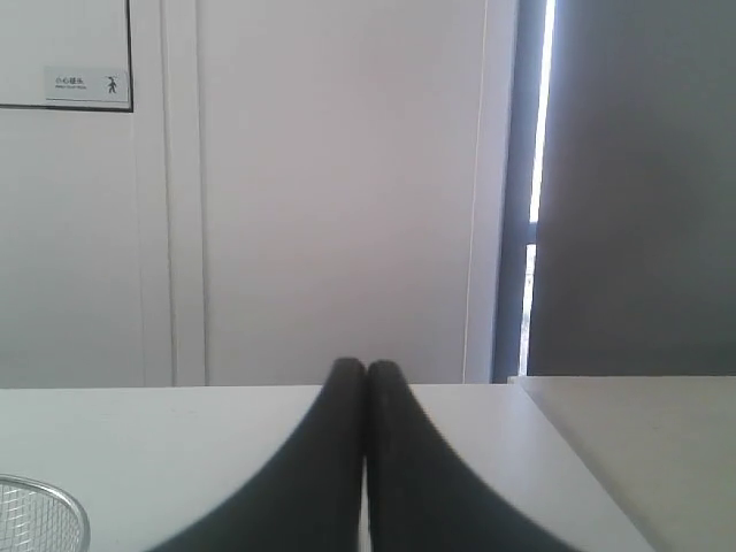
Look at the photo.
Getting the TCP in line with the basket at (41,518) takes 23 cm to the left and 25 cm down.
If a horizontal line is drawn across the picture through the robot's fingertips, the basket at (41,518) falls below it.
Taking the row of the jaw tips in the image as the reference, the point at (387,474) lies below it.
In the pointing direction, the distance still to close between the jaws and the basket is 22 cm.
